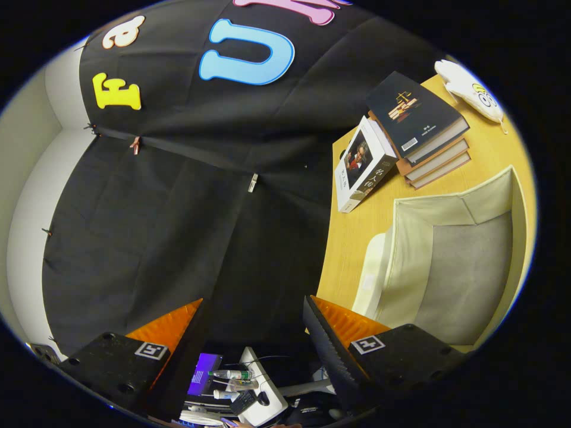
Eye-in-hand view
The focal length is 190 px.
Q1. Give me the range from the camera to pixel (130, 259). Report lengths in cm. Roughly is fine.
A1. 64

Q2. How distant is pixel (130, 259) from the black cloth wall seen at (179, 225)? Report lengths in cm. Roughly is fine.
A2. 30

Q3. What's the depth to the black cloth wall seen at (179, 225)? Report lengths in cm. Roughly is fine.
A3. 79

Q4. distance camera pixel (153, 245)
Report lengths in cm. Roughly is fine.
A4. 71

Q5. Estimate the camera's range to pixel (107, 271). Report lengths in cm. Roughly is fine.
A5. 57

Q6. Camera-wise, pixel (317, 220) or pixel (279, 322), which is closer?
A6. pixel (279, 322)

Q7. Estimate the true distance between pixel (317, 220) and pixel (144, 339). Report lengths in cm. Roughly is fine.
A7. 100

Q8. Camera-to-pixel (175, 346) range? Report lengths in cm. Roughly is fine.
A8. 6

